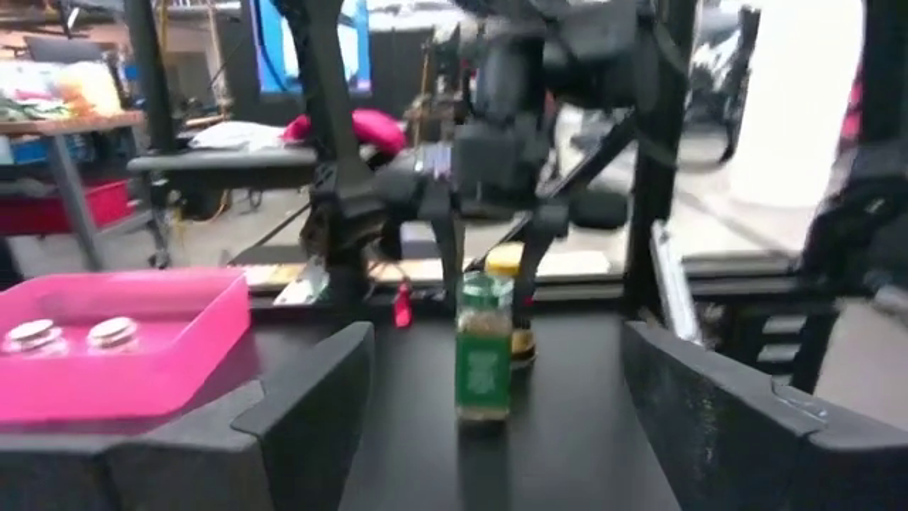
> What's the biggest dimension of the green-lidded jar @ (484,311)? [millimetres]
Around 117 mm
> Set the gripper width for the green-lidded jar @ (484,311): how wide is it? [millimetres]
Around 39 mm
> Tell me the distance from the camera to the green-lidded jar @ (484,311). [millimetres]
Around 331 mm
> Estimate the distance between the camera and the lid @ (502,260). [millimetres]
Around 403 mm
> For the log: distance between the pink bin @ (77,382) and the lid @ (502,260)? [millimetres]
Around 374 mm
